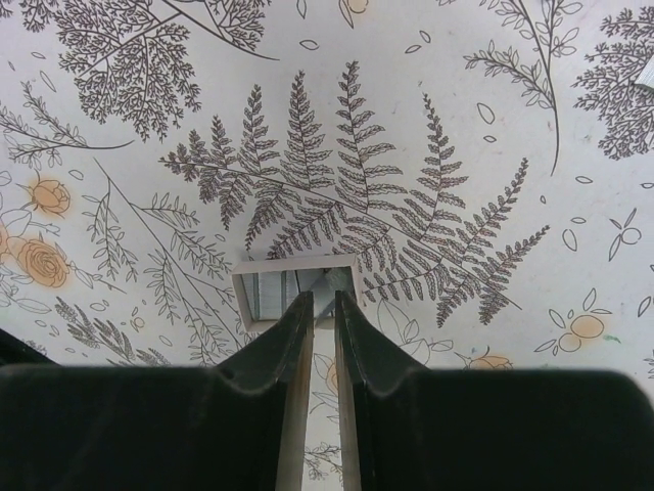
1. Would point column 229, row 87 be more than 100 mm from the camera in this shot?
Yes.
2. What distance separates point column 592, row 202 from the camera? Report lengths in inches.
5.8 in.
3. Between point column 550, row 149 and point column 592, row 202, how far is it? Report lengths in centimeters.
2.6 cm.
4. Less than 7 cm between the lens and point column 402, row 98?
No.
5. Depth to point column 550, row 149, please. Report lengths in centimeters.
14.3 cm.
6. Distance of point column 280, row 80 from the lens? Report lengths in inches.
5.9 in.
